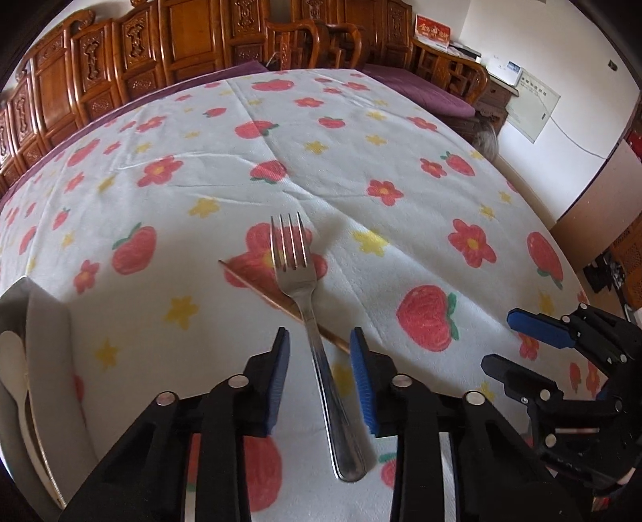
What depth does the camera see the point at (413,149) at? 27.0 cm
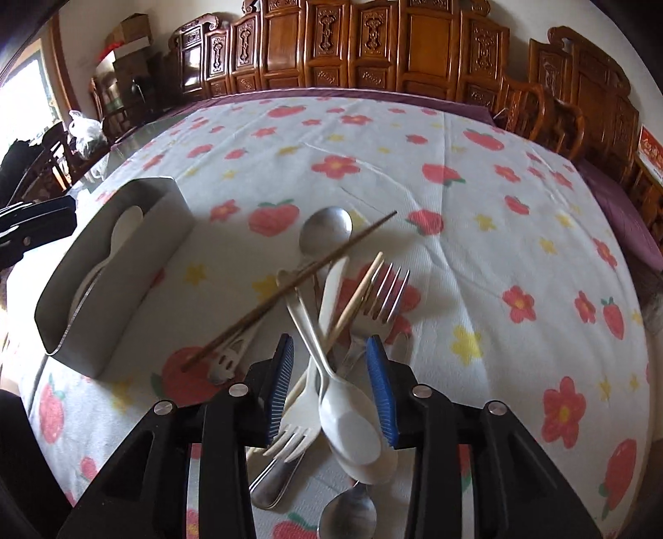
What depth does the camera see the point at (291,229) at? 22.1 cm
